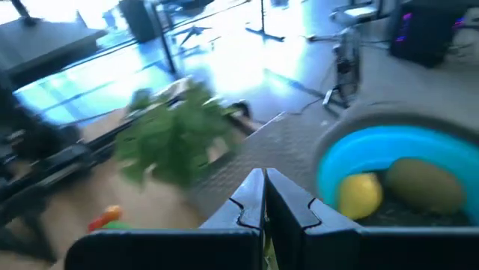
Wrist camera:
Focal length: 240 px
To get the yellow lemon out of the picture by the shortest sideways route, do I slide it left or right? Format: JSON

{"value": "right"}

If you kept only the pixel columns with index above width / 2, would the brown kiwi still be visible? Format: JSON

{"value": "yes"}

